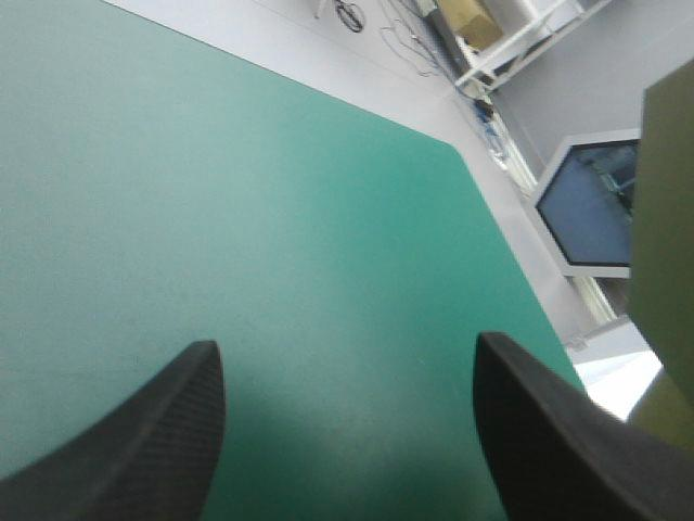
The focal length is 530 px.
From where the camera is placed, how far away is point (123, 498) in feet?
0.231

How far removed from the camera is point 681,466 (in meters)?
0.068

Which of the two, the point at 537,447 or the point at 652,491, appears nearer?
the point at 652,491

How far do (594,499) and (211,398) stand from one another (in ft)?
0.237

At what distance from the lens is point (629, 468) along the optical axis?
0.222ft

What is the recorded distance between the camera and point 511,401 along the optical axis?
0.315 ft

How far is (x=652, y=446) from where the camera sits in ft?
0.242

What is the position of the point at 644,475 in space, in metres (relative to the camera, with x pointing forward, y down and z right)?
(0.066, 0.029, 0.037)

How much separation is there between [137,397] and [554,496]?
68mm

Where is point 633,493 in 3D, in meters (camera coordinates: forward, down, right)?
(0.061, 0.029, 0.033)

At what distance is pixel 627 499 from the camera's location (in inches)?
2.36

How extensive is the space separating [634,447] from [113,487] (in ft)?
0.224

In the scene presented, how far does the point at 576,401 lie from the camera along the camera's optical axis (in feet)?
0.288

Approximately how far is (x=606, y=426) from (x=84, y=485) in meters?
0.072

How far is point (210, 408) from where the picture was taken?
0.109 meters

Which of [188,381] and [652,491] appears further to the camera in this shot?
[188,381]

